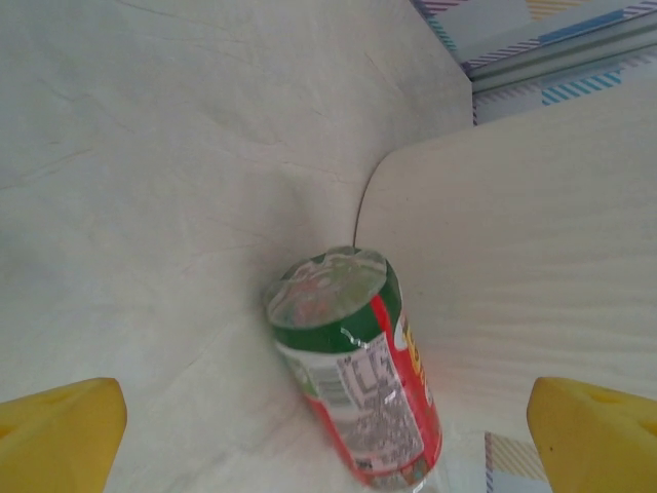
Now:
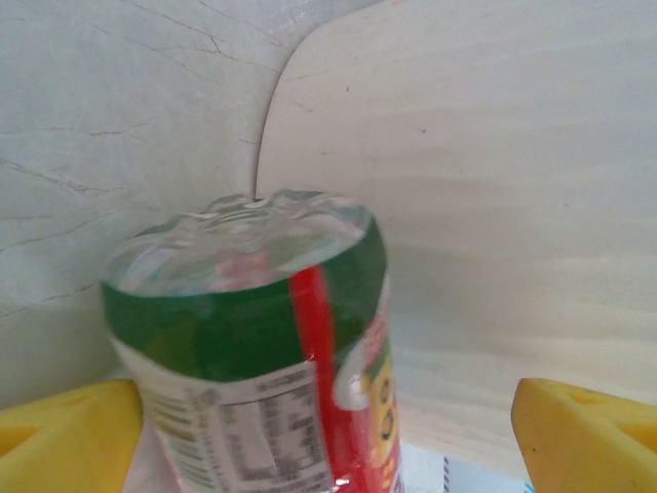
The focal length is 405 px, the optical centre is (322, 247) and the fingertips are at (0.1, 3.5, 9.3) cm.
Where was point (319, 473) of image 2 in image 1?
[395, 381]
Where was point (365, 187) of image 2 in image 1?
[417, 250]
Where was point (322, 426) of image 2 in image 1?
[393, 360]
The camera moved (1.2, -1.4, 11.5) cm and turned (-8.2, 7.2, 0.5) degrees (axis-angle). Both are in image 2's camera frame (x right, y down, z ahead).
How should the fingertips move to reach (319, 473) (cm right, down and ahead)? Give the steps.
Same point in image 1: (395, 381)
Lens distortion: small
With the camera's turn undone = (395, 381) rotated by (8.2, -7.2, -0.5) degrees = (342, 317)
Parallax in y = 317 - 473 = -156 px
Pixels from centre = 317 - 247 = 70 px
Depth = (focal length * move down - pixels from centre * move ahead) / parallax = (405 * (-1.4) - 70 * 11.5) / (-156) = (-567 - 805) / (-156) = -1372 / (-156) = 8.8 cm
Right of the camera = (x - centre x) * depth / focal length = (319 - 322) * 8.8 / 405 = -0.1 cm
Down from the camera = (y - centre y) * depth / focal length = (473 - 247) * 8.8 / 405 = 4.9 cm
From the fingertips = (right, down, depth) - fingertips = (-0.1, 4.9, 8.8) - (0.1, 3.5, 9.3) = (-0.2, 1.4, -0.5) cm
Between the fingers? maybe
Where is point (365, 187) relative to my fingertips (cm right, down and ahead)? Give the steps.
Same point in image 1: (417, 250)
Lens distortion: small
With the camera's turn undone = (417, 250) rotated by (8.2, -7.2, -0.5) degrees = (365, 192)
Parallax in y = 192 - 187 = 5 px, too small to triangulate
Depth by eye ≈ 12.4 cm
Right of the camera = (x - centre x) * depth / focal length = (365 - 322) * 12.4 / 405 = 1.3 cm
Down from the camera = (y - centre y) * depth / focal length = (187 - 247) * 12.4 / 405 = -1.8 cm
From the fingertips = (right, down, depth) - fingertips = (1.3, -1.8, 12.4) - (0.1, 3.5, 9.3) = (1.2, -5.3, 3.1) cm
Between the fingers? no
